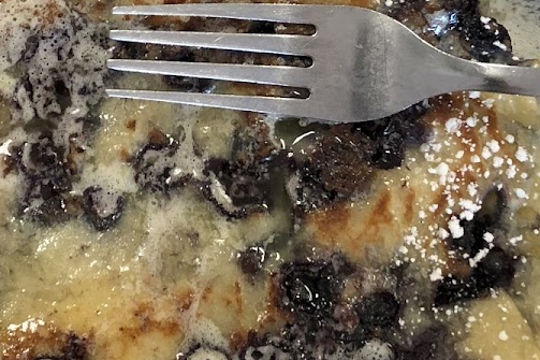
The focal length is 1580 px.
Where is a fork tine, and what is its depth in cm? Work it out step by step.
Pixel: (212, 101)
Edges: (106, 90), (323, 121)
Span in pixels = √((323 - 106)² + (121 - 90)²) = 219 px
Physical span ≈ 4.7 cm
Depth = focal length × physical span / span in pixels = 1580 × 4.7 / 219 = 33.9 cm
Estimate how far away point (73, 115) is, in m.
0.345
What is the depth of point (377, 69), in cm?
33.9
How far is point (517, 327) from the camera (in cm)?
34.2
